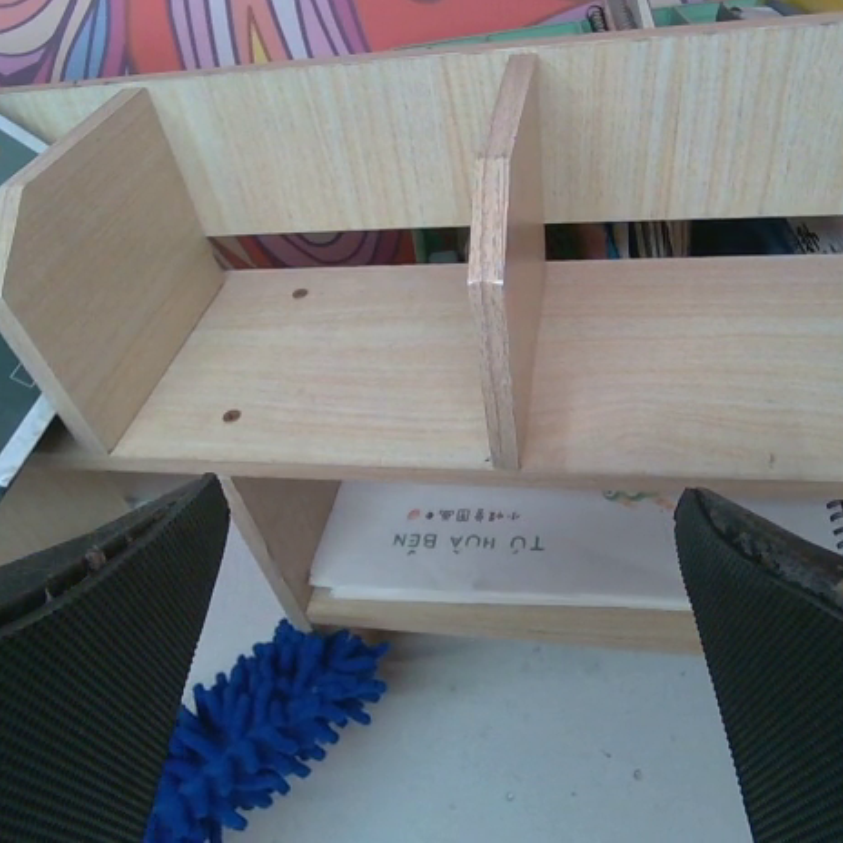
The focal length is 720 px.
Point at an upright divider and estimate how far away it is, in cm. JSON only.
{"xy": [496, 262], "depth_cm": 22.2}
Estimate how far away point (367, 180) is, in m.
0.354
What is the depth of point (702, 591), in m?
0.136
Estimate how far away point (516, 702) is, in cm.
47.0
